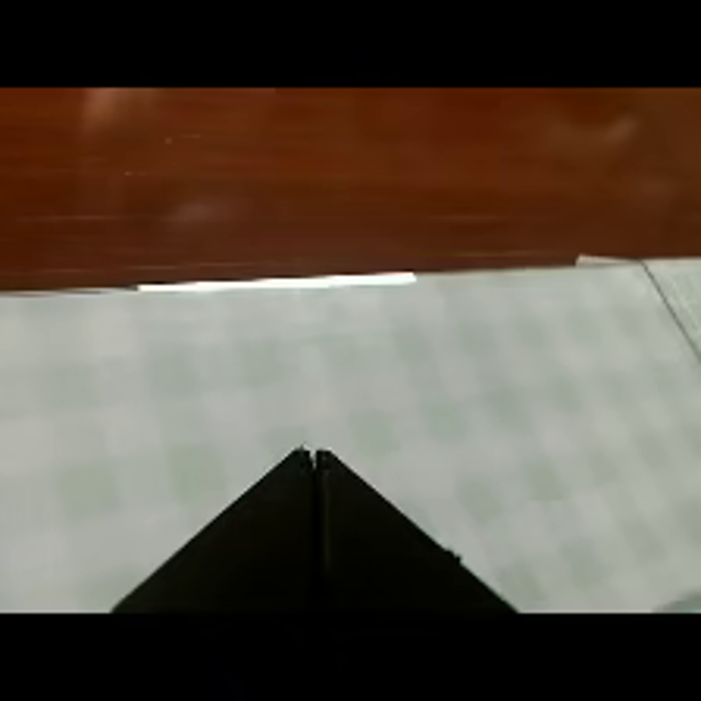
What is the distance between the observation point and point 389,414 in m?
0.625

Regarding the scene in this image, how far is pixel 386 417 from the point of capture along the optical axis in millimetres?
622

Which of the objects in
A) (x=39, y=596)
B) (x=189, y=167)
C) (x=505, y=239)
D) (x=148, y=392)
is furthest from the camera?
(x=505, y=239)

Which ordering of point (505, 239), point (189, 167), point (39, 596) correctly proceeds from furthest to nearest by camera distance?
point (505, 239) → point (189, 167) → point (39, 596)

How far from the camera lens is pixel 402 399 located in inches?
25.13

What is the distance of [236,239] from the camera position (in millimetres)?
639

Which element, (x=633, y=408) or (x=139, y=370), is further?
(x=633, y=408)

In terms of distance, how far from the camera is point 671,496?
72.4cm

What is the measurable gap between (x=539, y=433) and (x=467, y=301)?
0.143 metres

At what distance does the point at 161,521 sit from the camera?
0.502m

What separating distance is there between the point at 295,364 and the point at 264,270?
0.089m

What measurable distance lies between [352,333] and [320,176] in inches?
6.36

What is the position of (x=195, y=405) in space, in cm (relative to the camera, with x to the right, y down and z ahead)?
(-9.6, 3.1, 55.3)

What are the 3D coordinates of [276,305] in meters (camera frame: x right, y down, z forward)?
(-0.041, -0.048, 0.628)

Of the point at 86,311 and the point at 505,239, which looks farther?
the point at 505,239

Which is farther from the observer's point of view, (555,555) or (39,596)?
(555,555)

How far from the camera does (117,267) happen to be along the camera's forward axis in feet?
1.876

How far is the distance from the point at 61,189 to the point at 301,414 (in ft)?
0.840

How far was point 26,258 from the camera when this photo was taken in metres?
0.540

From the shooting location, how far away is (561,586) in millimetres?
614

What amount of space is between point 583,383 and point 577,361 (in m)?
0.025

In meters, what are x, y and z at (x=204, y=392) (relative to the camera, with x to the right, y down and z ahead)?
(-0.091, 0.022, 0.561)

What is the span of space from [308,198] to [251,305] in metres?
0.141
